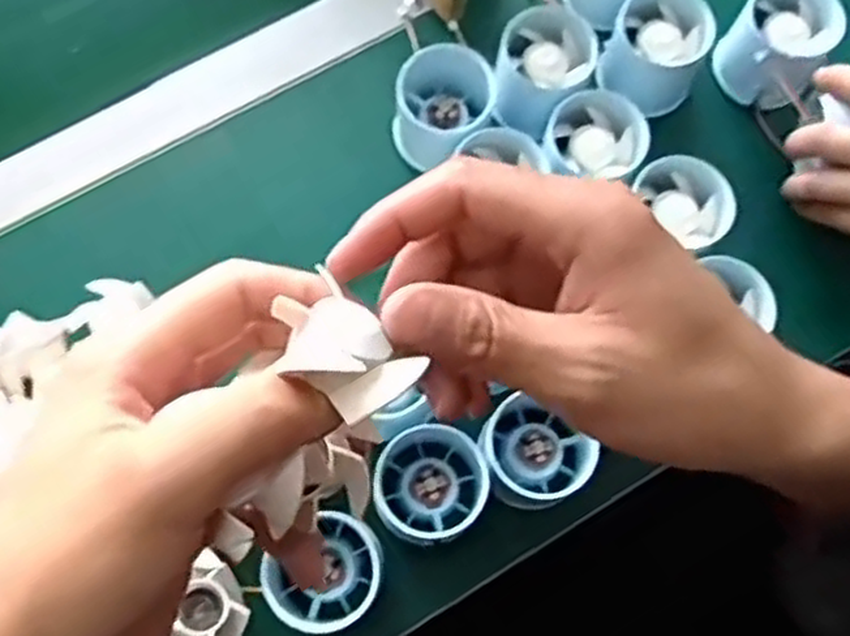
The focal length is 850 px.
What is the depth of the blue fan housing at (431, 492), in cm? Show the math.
Opposite edges: (430, 423), (430, 545)
True span ≈ 6.0 cm
Span in pixels = 545 - 423 = 122 px
Depth = focal length * true span / span in pixels = 850 * 6.0 / 122 = 41.8 cm
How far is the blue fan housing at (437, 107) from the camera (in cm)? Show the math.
Opposite edges: (431, 44), (431, 169)
True span ≈ 6.8 cm
Span in pixels = 169 - 44 = 125 px
Depth = focal length * true span / span in pixels = 850 * 6.8 / 125 = 46.2 cm
